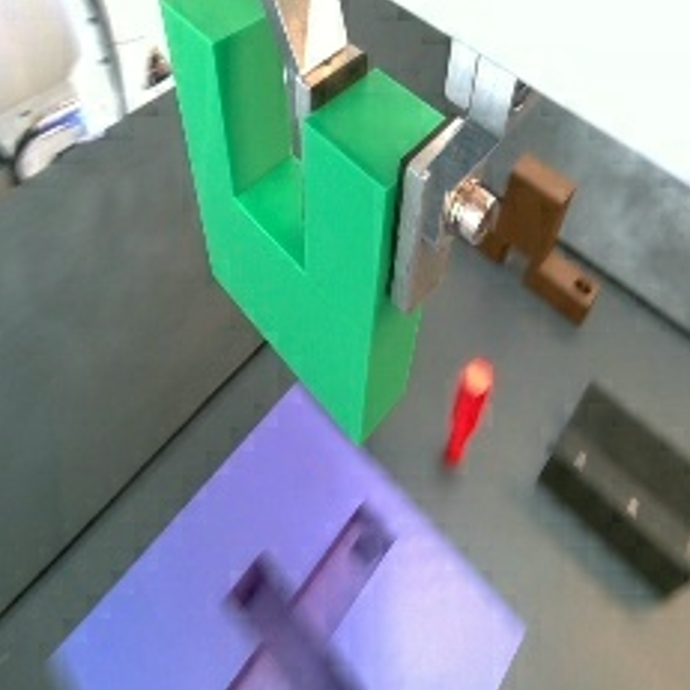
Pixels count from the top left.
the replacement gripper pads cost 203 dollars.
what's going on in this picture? a robot gripper holds a green u-shaped block above a dark grey surface, with a purple slotted piece, a small red peg, a brown piece and a black block around it.
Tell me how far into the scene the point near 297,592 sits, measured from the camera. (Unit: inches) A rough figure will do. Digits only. 13
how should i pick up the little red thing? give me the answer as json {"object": "small red peg", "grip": "pinch gently around its sides", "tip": "free the gripper first, then lift straight up"}
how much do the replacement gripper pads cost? they cost 203 dollars.
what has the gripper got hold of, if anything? a green u-shaped block
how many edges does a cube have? twelve edges
